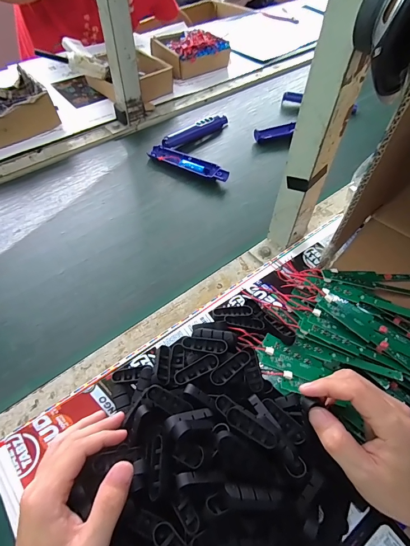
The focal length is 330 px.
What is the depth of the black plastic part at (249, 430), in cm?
28.7
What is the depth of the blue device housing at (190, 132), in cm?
69.4
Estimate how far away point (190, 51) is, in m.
0.85
